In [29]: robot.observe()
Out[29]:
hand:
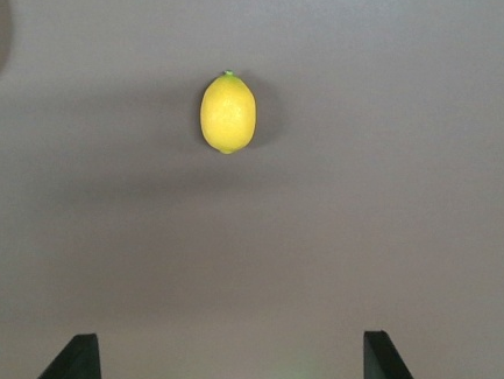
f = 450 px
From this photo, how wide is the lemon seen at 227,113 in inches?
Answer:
2.5 inches
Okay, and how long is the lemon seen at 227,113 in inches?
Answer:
3.5 inches
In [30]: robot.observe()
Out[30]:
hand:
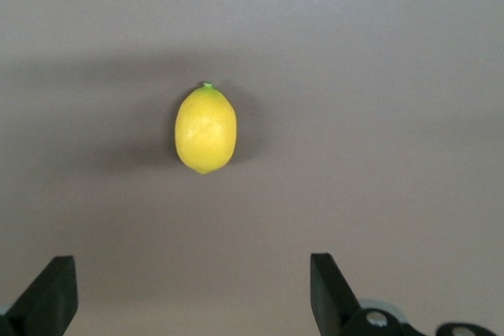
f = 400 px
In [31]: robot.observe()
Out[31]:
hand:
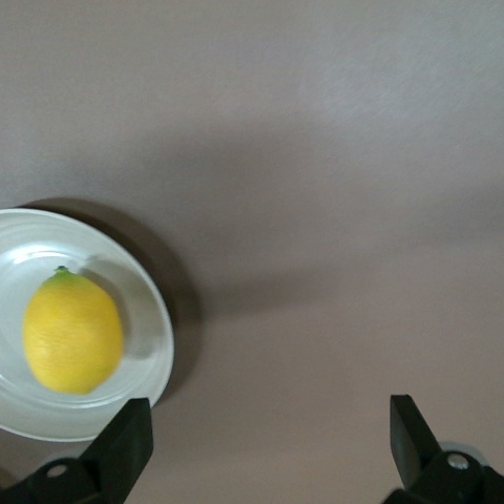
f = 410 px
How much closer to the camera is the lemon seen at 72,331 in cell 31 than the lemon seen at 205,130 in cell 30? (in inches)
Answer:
4.2 inches
